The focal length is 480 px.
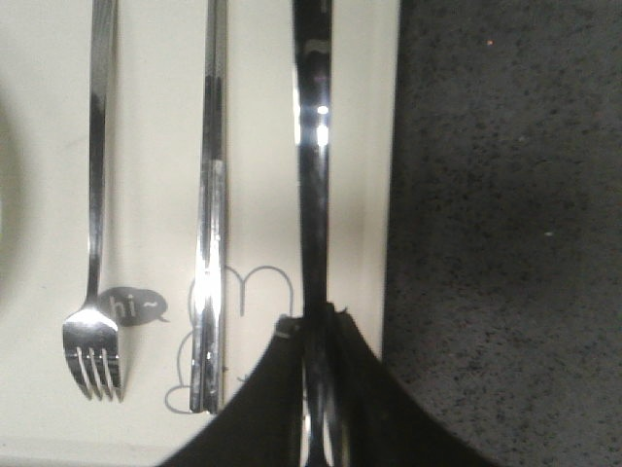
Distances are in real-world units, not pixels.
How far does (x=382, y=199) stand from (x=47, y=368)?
171mm

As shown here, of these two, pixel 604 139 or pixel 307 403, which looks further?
pixel 604 139

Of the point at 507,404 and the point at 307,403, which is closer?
the point at 307,403

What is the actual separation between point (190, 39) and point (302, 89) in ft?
0.420

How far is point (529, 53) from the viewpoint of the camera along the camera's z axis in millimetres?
204

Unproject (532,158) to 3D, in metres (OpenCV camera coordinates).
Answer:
(0.097, -0.028, 0.208)

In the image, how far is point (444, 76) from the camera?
206 mm

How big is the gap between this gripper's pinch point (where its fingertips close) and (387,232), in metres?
0.105

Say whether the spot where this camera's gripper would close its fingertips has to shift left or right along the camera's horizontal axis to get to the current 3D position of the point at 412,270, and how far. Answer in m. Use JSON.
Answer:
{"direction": "right", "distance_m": 0.044}

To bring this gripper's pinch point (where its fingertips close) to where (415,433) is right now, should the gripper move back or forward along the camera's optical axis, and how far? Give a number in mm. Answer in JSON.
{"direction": "back", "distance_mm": 50}

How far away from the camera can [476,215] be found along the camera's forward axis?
21.1 centimetres

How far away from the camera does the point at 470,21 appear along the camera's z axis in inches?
8.03

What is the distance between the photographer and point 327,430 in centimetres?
10.8

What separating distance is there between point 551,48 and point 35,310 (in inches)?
10.01

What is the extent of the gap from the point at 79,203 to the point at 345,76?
0.130 m

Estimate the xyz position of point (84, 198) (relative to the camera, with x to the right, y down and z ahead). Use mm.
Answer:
(-99, -10, 213)

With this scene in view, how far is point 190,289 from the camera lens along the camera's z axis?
21.7 centimetres

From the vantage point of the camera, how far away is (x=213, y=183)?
0.211m

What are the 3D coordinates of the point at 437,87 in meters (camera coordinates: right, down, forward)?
(0.056, -0.058, 0.207)

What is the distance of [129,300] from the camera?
0.218 metres

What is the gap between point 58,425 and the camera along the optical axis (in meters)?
0.226

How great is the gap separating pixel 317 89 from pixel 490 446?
0.196 metres

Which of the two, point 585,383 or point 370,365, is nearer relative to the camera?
point 370,365

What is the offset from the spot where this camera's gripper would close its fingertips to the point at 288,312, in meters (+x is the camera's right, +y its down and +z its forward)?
(-0.012, 0.009, 0.101)

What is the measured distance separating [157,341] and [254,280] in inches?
2.08
